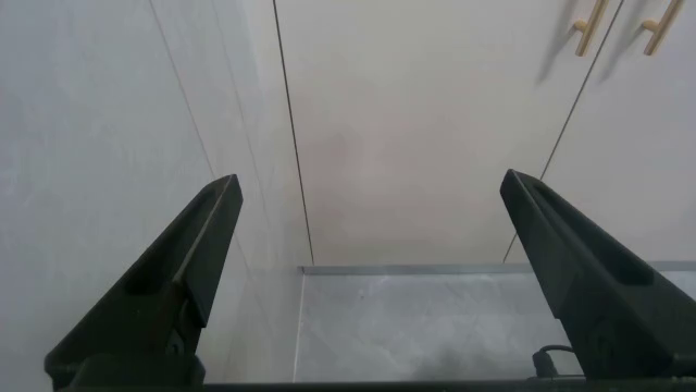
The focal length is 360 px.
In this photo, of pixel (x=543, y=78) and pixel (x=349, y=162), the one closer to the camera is pixel (x=543, y=78).
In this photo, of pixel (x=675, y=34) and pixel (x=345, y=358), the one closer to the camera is pixel (x=675, y=34).
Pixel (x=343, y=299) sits 0.808 metres from the camera.
